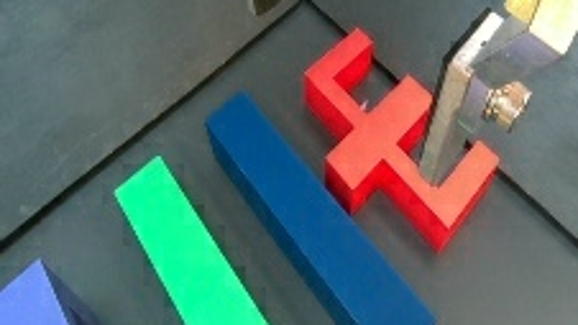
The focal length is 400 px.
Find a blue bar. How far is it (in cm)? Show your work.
Position in the image: (320, 239)
Edges: (290, 260), (346, 216)
Size in pixels = sqrt((346 - 290)^2 + (260 - 216)^2) = 71 px
True size ≈ 4.8 cm
Depth = focal length * true size / size in pixels = 400 * 4.8 / 71 = 27.0 cm
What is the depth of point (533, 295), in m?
0.289
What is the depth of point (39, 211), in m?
0.321
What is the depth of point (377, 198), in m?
0.327
